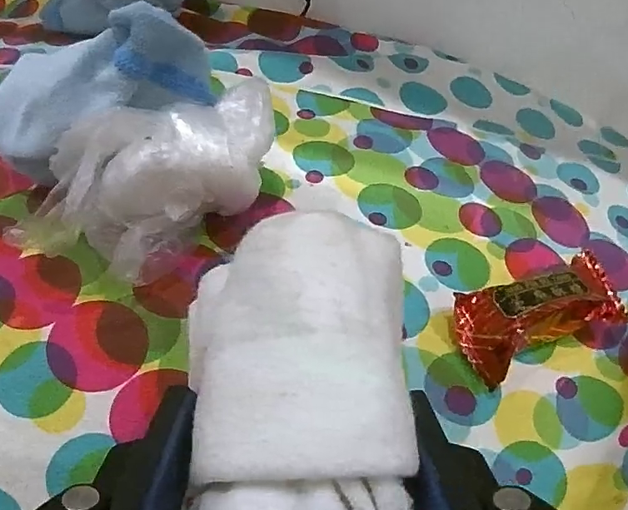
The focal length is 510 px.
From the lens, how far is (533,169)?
0.732 ft

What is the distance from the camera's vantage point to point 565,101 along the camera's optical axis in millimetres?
274

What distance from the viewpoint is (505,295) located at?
0.476ft

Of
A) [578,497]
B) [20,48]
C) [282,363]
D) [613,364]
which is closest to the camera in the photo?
[282,363]

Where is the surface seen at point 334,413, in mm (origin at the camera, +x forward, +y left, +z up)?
(83, -4, -26)

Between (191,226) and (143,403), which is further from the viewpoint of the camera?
(191,226)

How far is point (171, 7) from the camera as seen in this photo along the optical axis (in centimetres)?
24.5

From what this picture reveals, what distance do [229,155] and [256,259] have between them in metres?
0.06

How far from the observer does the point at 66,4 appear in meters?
0.23

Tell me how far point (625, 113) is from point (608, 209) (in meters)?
0.10

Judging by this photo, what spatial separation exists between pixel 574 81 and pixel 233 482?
287mm

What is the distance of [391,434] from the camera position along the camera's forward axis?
0.08m

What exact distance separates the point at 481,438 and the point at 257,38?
0.22 m

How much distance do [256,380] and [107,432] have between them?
57 millimetres

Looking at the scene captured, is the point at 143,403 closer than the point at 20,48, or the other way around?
the point at 143,403

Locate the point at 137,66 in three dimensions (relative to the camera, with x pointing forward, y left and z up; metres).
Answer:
(0.135, 0.051, 0.055)

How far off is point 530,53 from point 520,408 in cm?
21.2

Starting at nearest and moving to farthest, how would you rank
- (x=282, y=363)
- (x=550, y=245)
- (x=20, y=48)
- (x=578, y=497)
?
(x=282, y=363) → (x=578, y=497) → (x=550, y=245) → (x=20, y=48)

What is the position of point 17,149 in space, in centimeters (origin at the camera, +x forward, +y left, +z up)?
(14.9, 9.9, 3.6)

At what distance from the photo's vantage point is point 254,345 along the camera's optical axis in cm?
9.0

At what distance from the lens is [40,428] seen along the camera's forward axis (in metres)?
0.11

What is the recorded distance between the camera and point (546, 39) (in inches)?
9.96

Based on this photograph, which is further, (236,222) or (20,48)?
(20,48)
